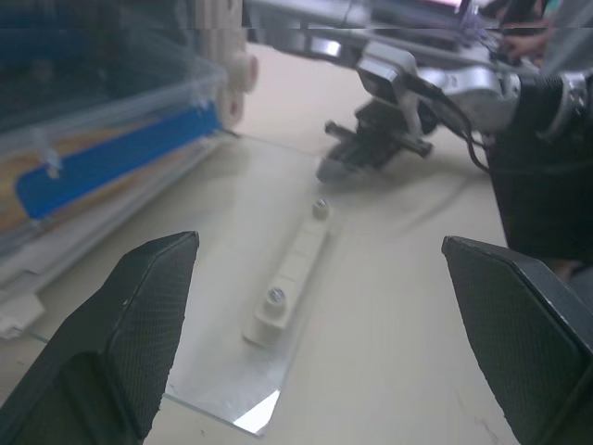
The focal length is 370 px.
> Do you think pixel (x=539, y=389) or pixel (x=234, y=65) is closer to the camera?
pixel (x=539, y=389)
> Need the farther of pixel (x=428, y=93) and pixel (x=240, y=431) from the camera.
pixel (x=428, y=93)
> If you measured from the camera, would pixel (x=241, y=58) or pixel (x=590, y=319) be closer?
pixel (x=590, y=319)
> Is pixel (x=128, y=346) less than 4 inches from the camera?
yes
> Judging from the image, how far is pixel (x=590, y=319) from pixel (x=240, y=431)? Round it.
roughly 6 inches
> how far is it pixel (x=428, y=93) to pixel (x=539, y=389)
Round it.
roughly 12 inches
